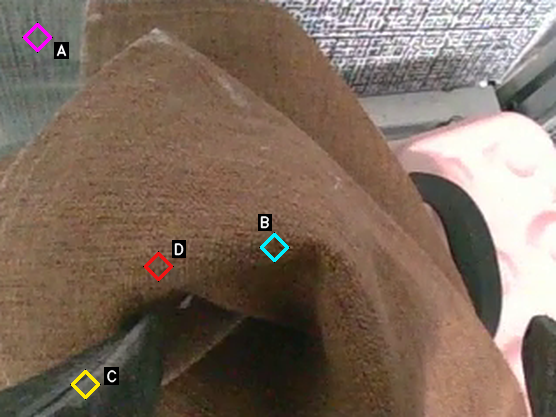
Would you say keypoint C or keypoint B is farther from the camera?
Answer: keypoint B
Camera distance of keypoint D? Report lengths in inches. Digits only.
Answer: 5.5
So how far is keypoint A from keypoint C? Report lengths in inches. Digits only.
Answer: 8.4
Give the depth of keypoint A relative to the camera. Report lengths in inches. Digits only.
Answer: 11.4
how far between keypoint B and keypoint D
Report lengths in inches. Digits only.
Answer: 0.9
